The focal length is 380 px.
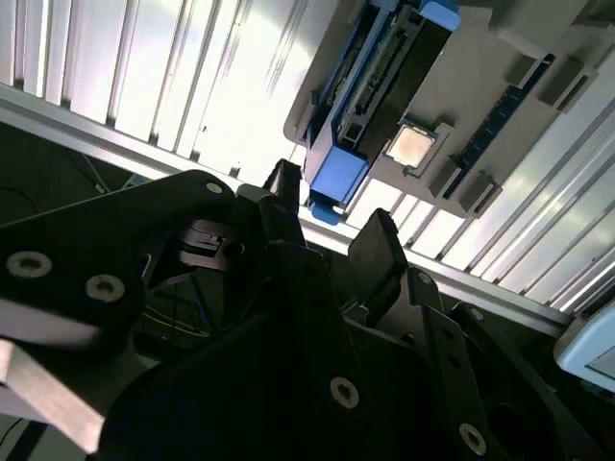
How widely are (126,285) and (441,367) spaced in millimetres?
67

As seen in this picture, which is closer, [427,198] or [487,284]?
[427,198]

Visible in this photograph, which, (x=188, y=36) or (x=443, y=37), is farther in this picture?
(x=188, y=36)

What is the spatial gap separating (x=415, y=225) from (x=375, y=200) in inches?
2.11

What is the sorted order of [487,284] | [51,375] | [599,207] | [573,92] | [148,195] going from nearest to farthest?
[51,375], [148,195], [573,92], [599,207], [487,284]

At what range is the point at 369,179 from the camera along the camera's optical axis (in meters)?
0.370

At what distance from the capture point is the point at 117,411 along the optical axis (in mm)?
56

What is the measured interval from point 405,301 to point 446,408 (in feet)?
0.139

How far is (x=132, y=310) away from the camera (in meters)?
0.066

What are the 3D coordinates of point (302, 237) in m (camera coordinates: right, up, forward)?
(-0.001, -0.003, 0.109)

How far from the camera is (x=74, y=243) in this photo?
2.84 inches

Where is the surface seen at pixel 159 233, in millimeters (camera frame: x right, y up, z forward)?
(-34, -1, 88)

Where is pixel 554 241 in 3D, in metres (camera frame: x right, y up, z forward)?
(0.267, -0.015, 0.404)

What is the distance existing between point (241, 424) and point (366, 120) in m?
0.153

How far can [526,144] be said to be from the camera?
34.2 cm

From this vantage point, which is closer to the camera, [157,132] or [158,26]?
[158,26]

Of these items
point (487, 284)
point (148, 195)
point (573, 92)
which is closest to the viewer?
point (148, 195)

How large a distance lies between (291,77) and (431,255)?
23.9 centimetres

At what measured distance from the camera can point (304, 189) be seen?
1.240 ft

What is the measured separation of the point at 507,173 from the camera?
360mm

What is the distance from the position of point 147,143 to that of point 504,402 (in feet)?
1.144

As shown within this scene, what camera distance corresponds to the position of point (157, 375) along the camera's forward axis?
63 mm

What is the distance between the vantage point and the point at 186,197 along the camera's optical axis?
101 mm
